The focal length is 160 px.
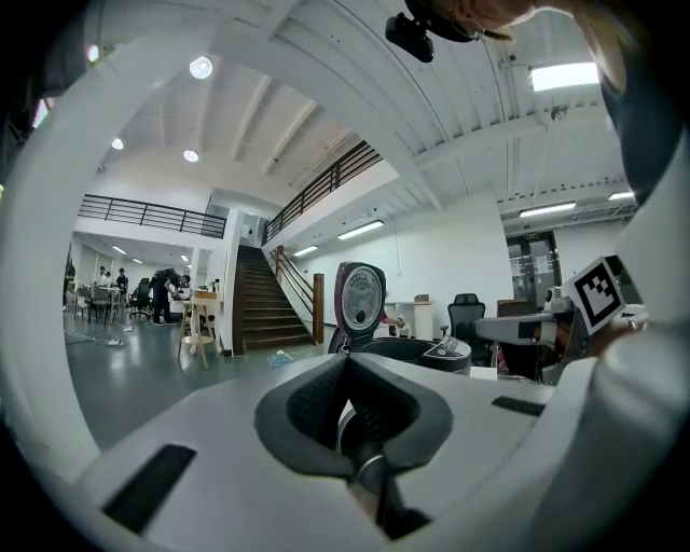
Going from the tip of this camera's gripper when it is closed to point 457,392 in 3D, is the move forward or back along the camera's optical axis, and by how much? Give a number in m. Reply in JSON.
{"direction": "back", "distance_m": 0.060}

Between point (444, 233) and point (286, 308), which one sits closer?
point (444, 233)

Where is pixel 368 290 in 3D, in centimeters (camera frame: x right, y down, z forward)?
(8.5, 6.1, 60.9)

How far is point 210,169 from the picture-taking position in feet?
12.77

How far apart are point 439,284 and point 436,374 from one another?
2.90m

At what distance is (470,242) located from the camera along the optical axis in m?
2.23

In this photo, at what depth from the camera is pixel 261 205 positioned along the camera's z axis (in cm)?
548.7

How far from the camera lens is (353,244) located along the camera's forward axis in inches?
156.20

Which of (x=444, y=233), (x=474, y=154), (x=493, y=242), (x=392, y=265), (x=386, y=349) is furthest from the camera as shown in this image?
(x=392, y=265)

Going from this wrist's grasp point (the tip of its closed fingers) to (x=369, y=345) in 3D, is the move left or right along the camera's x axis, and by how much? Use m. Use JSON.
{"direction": "right", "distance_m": 0.074}

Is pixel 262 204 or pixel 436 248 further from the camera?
pixel 262 204

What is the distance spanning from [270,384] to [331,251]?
4458mm

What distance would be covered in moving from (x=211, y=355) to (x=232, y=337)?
37.7cm

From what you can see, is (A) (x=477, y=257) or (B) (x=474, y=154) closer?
(B) (x=474, y=154)

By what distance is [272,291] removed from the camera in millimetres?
3552

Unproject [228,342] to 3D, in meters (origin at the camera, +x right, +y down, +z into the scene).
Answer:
(-1.523, 0.878, 1.741)

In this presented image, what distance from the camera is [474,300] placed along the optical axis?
1839mm

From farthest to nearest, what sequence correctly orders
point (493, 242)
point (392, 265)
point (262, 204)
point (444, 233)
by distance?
1. point (262, 204)
2. point (392, 265)
3. point (444, 233)
4. point (493, 242)

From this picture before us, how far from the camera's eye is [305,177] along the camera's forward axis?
540.6 cm

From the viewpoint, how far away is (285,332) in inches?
104.74

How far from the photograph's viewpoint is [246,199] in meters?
5.11

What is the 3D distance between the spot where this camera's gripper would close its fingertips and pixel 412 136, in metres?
2.27

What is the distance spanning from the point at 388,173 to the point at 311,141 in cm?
387.7

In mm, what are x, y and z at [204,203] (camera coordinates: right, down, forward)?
(-4607, -2335, 4036)

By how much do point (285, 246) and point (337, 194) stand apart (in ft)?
8.28

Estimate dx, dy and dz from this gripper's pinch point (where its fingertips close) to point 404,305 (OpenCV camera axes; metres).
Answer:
(1.052, 0.504, 2.673)

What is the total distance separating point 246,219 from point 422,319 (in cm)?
636.1
